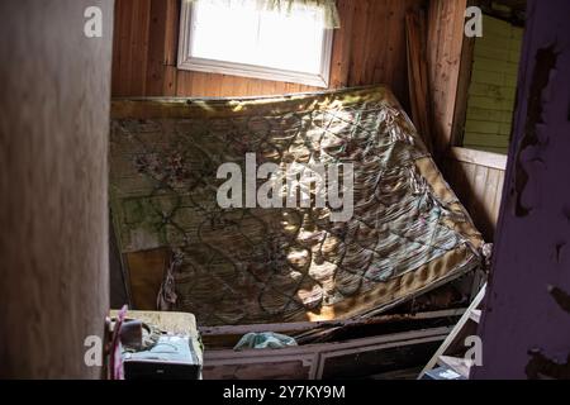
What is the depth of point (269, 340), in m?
2.682
